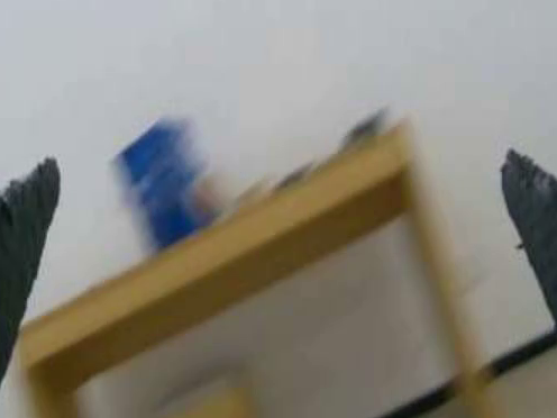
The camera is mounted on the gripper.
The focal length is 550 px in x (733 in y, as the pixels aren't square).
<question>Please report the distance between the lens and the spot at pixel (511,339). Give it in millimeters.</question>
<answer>2144 millimeters</answer>
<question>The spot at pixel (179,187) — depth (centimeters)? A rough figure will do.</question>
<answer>211 centimeters</answer>
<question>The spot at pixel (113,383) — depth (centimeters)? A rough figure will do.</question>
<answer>220 centimeters</answer>
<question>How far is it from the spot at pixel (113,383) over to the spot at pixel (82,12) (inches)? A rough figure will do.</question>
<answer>47 inches</answer>
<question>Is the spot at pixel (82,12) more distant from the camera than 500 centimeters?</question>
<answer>No</answer>
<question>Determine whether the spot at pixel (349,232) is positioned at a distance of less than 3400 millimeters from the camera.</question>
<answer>Yes</answer>
